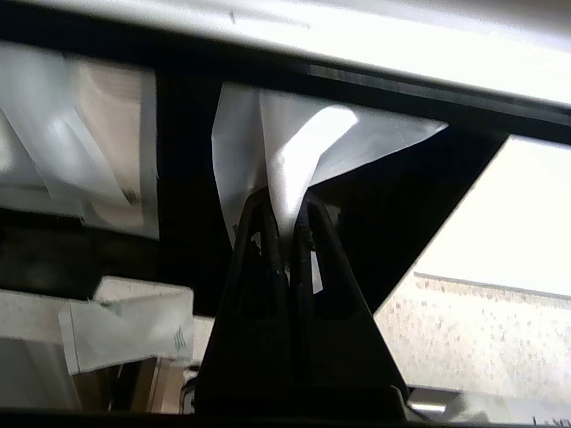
Question: From the camera, how far is point <107, 252>? Tell me briefly.
Answer: It's about 7.2 in away.

Question: From the camera's viewpoint, is point <132, 316> closer in than point <103, 252>? True or false?
Answer: false

Question: What's the spatial distance between point <58, 189> and point <103, 252>? Tell me briefly.
Answer: Best guess: 1.4 in.

Question: Tell me the distance from the viewpoint to point <358, 18>. Tell me briefly.
Answer: It's 3.1 in away.

